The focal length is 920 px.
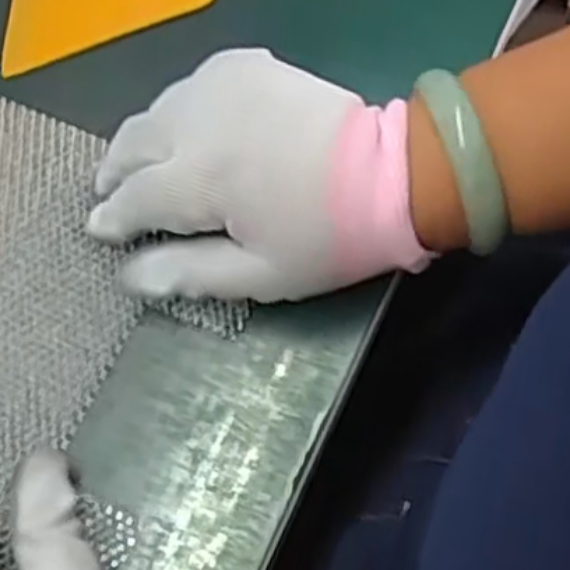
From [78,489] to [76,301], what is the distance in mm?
76

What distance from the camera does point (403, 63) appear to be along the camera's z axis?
0.531 m

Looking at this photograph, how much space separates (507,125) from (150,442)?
17.7 cm

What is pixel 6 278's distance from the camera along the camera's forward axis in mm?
384

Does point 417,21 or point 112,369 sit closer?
point 112,369

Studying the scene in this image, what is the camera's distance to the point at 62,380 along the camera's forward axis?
366 mm

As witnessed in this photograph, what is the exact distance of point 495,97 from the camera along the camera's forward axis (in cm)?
32.9

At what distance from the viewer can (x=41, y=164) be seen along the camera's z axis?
0.403 metres

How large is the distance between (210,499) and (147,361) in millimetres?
60

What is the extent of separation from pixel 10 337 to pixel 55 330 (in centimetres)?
1.8

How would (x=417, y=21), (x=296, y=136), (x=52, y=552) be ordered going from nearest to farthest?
(x=52, y=552)
(x=296, y=136)
(x=417, y=21)

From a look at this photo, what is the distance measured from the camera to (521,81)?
1.074 feet

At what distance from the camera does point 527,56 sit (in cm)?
33.4

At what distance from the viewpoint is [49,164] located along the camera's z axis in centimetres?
40.3

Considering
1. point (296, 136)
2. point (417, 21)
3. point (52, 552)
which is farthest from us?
point (417, 21)

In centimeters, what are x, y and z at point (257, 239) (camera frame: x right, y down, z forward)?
(-1.0, -1.7, 33.7)

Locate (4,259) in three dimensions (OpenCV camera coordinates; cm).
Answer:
(-11.7, -1.1, 38.7)

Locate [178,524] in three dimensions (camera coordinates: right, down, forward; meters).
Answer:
(-0.039, 0.088, 0.342)

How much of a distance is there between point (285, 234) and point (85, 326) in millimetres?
96

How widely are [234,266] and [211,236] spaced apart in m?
0.014

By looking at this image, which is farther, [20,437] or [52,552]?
[20,437]

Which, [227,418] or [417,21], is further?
[417,21]

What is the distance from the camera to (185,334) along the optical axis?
0.372m
